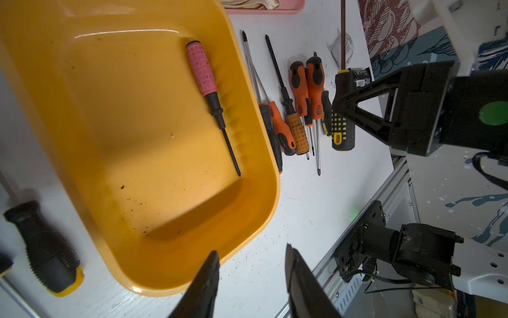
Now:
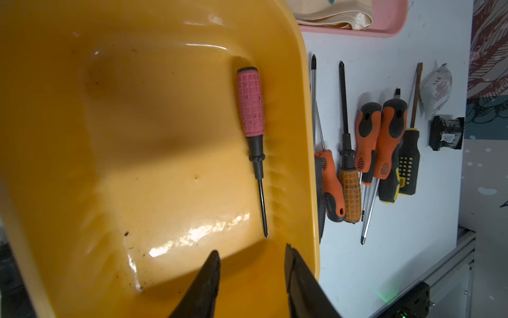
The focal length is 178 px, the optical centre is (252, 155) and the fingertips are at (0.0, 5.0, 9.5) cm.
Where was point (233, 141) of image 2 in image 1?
[196, 103]
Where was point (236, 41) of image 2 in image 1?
[179, 23]
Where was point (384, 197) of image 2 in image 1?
[324, 133]
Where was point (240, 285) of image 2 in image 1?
[225, 217]
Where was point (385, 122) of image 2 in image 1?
[309, 74]
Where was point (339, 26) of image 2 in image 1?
[256, 8]
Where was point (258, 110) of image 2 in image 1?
[208, 72]
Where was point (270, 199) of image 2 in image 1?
[235, 145]
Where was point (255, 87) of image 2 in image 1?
[202, 55]
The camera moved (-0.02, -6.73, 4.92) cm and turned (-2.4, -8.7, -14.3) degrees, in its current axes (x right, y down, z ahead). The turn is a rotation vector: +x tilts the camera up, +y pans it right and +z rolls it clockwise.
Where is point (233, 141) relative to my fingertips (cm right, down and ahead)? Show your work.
Same point in image 1: (196, 103)
Lens distortion: small
Without the rotation = (196, 103) rotated by (2.4, 8.7, 14.3) degrees = (239, 88)
Shift in y = 88 - 141 = -53 px
Pixels from centre = 88 - 155 = -67 px
Depth = (focal length · move down - pixels from centre · move ahead) / shift = (178 · (-6.73) - (-67) · 4.92) / (-53) = (-1197.94 - (-329.64)) / (-53) = -868.3 / (-53) = 16.4 cm
Right of the camera = (x - centre x) · depth / focal length = (233 - 252) · 16.4 / 178 = -1.8 cm
Down from the camera = (y - centre y) · depth / focal length = (141 - 155) · 16.4 / 178 = -1.3 cm
From the fingertips = (right, down, depth) - fingertips = (-1.8, -1.3, 16.4) - (0.0, 5.0, 9.5) = (-1.8, -6.3, 6.9) cm
Between the fingers? no
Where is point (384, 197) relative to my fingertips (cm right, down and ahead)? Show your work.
Same point in image 1: (324, 133)
Lens distortion: small, but non-square pixels can throw off triangulation
Estimated depth ≈ 25.4 cm
Right of the camera ≈ 18.8 cm
Down from the camera ≈ 5.6 cm
From the fingertips = (right, down, depth) - fingertips = (18.8, 5.6, 25.4) - (0.0, 5.0, 9.5) = (18.8, 0.6, 15.9) cm
Between the fingers? no
